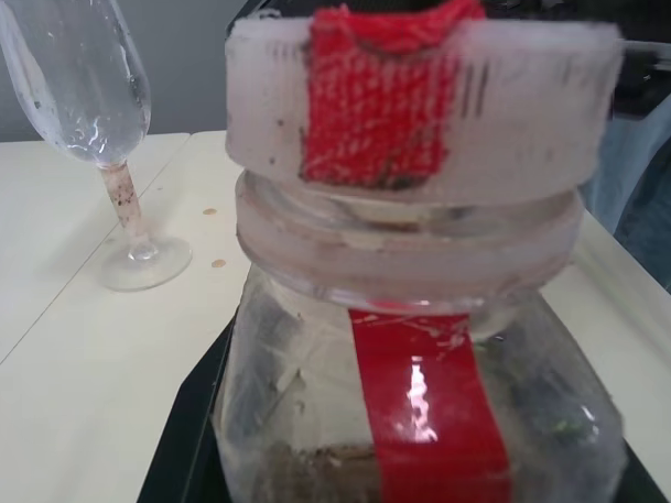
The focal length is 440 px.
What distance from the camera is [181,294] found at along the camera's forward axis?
31.1cm

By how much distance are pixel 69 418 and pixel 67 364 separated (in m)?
0.043

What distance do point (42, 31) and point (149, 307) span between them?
175mm

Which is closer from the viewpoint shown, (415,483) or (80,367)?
(415,483)

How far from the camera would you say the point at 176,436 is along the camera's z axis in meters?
0.063

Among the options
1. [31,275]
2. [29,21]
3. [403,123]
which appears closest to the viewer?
[403,123]

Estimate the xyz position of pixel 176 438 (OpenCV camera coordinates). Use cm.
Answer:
(-2.3, 2.7, 6.2)

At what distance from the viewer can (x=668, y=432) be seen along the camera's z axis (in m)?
0.208

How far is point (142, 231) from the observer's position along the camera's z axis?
33.2 cm

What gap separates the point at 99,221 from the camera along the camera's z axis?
0.412 meters

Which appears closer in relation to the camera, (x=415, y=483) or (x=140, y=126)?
(x=415, y=483)

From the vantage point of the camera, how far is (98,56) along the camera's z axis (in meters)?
0.238

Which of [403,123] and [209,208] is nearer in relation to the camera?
[403,123]

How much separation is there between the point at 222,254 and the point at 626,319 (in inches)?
11.22

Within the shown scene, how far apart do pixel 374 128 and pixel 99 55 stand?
0.243 metres

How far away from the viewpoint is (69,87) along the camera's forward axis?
238mm

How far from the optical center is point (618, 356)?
24.5cm

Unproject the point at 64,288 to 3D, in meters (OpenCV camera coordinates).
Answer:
(-0.205, 0.029, 0.325)

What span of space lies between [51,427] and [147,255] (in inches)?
6.07

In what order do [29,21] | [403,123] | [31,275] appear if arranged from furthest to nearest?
[31,275] → [29,21] → [403,123]

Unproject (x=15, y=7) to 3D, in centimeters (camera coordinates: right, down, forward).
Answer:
(-16.0, -12.3, 21.5)

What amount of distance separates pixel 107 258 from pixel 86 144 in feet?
0.426

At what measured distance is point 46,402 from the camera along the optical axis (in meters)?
0.238
